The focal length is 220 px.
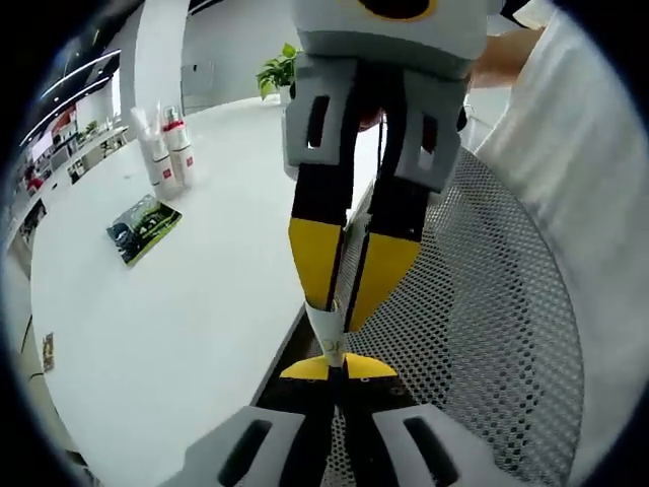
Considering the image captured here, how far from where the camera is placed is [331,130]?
0.079m

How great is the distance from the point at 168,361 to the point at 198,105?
11.541 feet

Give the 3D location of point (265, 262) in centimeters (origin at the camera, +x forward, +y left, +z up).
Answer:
(23.6, 7.9, -0.7)

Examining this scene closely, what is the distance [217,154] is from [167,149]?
19.0cm

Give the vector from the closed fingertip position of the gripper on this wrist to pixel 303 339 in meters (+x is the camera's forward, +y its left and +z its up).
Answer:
(0.069, 0.027, -0.029)

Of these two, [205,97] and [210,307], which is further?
[205,97]

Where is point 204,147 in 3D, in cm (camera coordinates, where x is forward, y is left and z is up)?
(44.6, 35.2, 29.3)

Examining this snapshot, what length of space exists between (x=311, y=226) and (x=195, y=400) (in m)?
0.179

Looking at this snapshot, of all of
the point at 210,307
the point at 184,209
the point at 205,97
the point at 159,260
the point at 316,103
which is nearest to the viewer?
the point at 316,103

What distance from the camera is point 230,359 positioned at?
15.8 centimetres

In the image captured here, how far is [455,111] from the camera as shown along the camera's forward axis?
6.9 centimetres

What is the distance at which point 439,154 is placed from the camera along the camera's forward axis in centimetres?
7.6

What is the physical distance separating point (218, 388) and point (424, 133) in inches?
8.82

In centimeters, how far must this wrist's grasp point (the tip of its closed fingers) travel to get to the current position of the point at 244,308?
11.1

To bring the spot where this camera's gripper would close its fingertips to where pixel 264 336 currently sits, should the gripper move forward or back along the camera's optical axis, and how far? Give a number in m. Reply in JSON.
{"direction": "forward", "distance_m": 0.055}

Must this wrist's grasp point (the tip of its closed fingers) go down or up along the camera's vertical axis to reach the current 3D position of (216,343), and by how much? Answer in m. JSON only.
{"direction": "down", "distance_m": 0.030}

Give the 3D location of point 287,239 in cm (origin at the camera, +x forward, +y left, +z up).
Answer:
(26.3, 5.9, 2.0)

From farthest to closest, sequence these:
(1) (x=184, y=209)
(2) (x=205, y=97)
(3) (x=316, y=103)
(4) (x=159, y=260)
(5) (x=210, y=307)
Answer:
(2) (x=205, y=97) > (1) (x=184, y=209) > (4) (x=159, y=260) > (5) (x=210, y=307) > (3) (x=316, y=103)

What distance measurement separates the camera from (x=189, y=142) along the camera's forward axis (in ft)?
0.864

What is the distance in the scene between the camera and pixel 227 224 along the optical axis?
265 millimetres

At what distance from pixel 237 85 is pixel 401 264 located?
311.0cm

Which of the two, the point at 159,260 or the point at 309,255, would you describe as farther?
the point at 159,260

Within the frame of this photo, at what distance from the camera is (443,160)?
76mm

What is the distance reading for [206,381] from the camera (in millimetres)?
138

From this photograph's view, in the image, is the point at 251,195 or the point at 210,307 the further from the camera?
the point at 251,195

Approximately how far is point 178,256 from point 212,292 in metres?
0.079

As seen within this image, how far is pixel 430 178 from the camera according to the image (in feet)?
0.258
